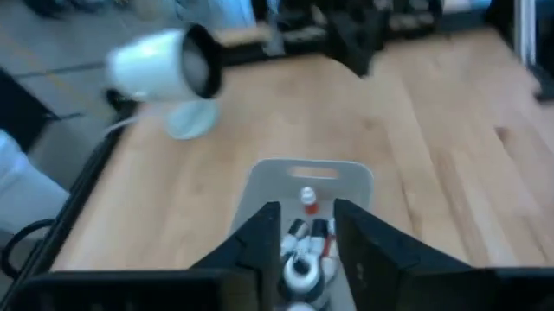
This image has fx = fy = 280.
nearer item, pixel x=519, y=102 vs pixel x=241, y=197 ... pixel x=241, y=197
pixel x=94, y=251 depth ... 0.399 metres
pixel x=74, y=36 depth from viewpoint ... 3.199 metres
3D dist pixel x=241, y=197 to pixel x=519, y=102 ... 0.429 metres
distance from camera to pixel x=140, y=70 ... 0.400 metres
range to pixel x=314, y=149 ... 0.433 metres
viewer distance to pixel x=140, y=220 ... 0.416 metres
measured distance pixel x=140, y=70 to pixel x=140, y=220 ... 0.220 metres
